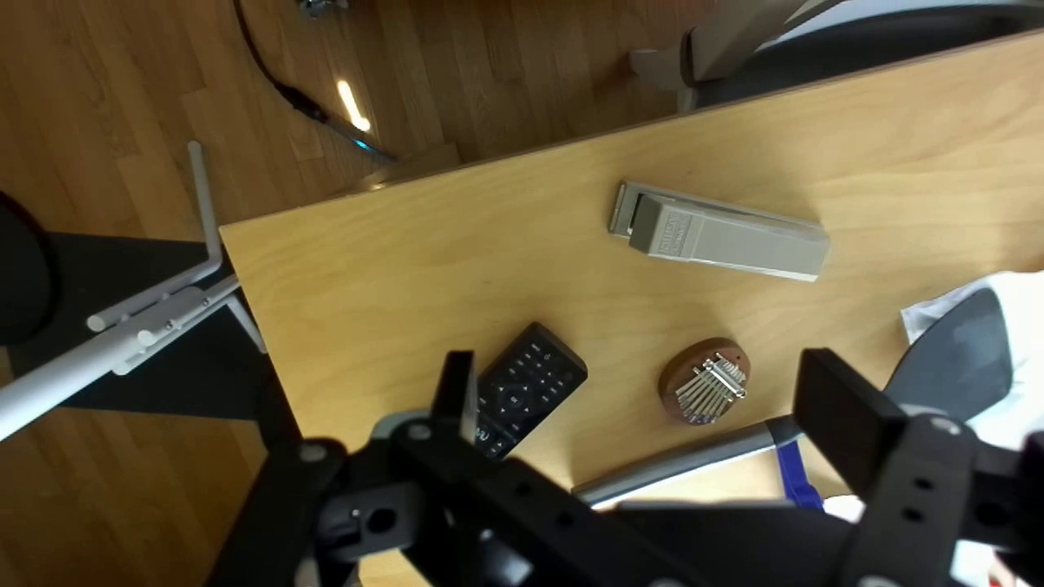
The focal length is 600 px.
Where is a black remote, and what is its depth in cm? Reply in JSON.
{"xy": [534, 383], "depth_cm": 42.2}
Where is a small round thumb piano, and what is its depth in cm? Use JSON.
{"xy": [705, 381], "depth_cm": 42.6}
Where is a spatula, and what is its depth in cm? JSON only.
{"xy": [685, 465], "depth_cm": 45.6}
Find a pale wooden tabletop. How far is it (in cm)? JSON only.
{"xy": [391, 286], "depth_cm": 42.8}
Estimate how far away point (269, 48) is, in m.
1.075
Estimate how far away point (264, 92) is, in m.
1.101
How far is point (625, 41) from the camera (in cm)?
105.5
